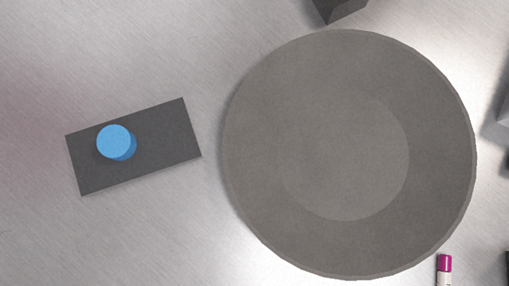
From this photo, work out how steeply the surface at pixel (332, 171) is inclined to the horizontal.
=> 0 degrees
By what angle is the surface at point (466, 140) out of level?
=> 36 degrees
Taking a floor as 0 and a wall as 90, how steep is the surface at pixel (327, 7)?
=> 90 degrees
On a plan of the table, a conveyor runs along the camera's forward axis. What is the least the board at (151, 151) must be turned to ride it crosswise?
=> 19 degrees
